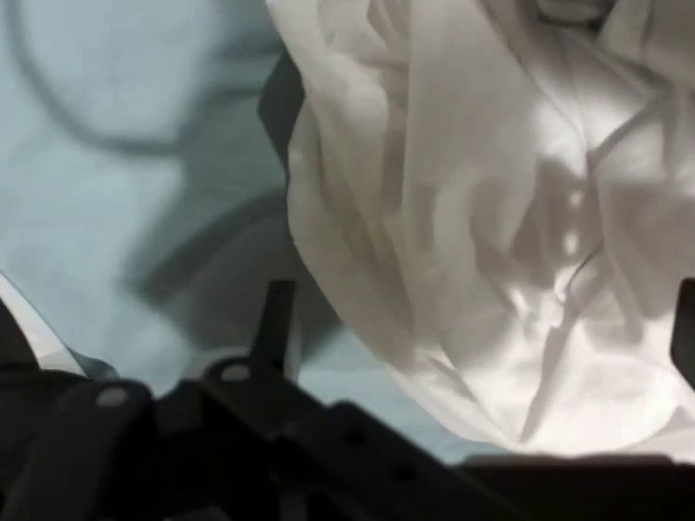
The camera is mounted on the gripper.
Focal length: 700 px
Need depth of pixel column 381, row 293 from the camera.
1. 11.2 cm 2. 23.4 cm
2.
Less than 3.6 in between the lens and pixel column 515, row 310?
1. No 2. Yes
1.
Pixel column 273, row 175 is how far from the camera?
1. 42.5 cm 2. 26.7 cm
2.
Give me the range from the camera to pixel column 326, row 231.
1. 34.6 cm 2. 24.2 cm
2.
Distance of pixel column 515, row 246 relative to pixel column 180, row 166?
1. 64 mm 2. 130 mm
2.
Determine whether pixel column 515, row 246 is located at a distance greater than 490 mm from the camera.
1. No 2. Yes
1.
